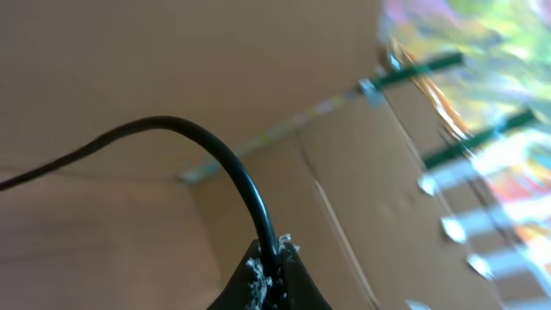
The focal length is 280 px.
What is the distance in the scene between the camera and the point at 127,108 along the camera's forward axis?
0.510 meters

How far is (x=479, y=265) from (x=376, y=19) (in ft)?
2.329

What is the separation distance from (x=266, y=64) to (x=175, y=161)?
17.22 inches

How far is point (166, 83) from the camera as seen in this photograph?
492mm

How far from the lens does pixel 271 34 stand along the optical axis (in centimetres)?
49.2

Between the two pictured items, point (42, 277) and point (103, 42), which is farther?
point (42, 277)

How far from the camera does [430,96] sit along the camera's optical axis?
866mm

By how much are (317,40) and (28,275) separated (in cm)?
67.3

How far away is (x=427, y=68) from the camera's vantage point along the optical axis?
0.886 meters

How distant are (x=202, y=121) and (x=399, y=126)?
60.1 cm

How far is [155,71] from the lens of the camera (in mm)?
452

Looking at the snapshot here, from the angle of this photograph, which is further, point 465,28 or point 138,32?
point 465,28

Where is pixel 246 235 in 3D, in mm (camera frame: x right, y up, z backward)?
(-102, -274, -960)

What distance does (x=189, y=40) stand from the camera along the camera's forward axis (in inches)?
16.63

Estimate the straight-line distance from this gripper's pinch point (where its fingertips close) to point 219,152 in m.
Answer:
0.040

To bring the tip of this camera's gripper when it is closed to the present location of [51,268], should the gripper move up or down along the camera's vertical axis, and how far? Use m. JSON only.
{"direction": "down", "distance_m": 0.169}

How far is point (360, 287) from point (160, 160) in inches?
27.38

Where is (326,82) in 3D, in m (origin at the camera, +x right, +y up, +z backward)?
(0.140, 0.205, -0.781)

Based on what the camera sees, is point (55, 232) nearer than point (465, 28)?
Yes

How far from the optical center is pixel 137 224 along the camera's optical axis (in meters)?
0.727

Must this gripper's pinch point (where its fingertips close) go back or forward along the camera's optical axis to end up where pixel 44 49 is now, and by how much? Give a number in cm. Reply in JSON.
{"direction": "forward", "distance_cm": 24.2}

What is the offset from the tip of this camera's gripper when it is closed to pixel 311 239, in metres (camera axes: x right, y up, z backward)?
(0.113, -0.237, -0.803)

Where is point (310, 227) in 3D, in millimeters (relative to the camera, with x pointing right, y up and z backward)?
(110, -233, -904)

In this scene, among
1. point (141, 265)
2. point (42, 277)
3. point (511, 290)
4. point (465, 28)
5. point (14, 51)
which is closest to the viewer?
point (14, 51)

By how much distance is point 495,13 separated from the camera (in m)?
0.863

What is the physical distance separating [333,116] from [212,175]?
1.575ft

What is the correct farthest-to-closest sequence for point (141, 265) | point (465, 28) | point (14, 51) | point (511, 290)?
point (465, 28)
point (511, 290)
point (141, 265)
point (14, 51)
